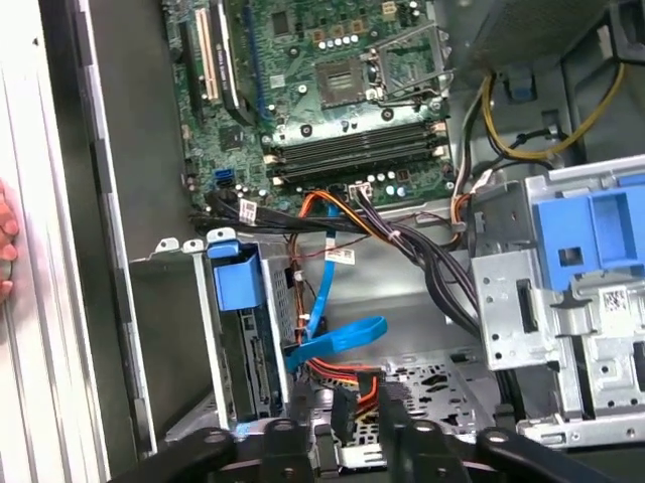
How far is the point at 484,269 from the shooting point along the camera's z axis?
211 millimetres

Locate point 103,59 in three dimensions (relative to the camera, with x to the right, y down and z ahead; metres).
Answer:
(-0.143, -0.123, 0.259)

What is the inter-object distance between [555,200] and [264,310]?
0.562 ft

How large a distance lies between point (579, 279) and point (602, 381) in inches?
2.17

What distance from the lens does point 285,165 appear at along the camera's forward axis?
0.37 metres

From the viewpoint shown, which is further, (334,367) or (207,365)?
(207,365)

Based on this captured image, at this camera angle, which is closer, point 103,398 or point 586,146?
point 103,398

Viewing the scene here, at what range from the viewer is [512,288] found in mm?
210

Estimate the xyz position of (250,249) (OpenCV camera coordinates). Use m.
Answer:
(-0.044, 0.001, 0.248)

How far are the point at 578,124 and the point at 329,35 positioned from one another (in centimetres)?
23.5

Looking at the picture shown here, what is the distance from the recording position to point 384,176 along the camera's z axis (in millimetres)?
360

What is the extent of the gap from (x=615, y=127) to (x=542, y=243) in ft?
0.50

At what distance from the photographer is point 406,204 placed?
0.36m

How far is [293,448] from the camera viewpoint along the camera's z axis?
0.10 m

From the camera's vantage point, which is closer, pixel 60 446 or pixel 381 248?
pixel 381 248

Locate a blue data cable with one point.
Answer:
(338, 337)

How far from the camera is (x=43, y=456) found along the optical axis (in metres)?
0.43

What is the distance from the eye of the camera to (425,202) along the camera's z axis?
36.4 centimetres
